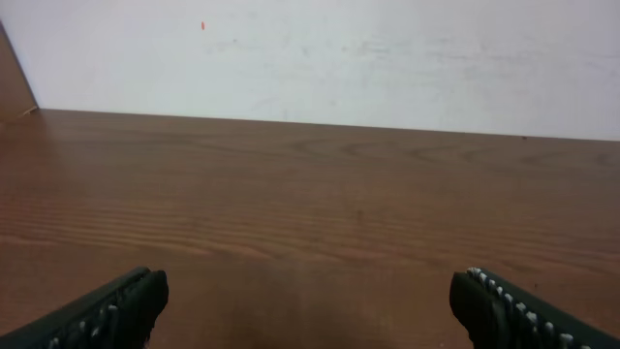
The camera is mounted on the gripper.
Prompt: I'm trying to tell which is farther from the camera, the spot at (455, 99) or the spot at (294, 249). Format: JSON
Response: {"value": "spot at (455, 99)"}

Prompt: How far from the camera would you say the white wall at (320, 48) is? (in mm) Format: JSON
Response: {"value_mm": 545}

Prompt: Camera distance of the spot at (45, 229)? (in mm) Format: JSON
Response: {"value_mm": 344}

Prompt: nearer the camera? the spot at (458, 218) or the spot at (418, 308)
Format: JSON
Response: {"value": "spot at (418, 308)"}

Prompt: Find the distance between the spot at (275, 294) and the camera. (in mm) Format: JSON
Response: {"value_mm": 287}

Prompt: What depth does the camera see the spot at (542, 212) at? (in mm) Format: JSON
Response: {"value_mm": 404}

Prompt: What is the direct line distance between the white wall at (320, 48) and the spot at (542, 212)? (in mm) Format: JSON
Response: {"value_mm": 416}

